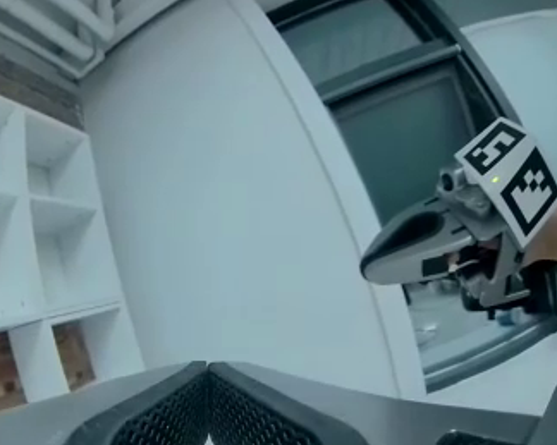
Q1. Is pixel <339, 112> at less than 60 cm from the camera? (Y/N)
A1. N

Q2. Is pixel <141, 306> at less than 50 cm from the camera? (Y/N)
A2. N

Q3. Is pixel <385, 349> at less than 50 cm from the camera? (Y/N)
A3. N

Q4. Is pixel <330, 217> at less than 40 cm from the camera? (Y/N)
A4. N

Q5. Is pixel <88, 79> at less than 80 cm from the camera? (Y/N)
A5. N

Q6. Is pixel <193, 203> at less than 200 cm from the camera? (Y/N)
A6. Y

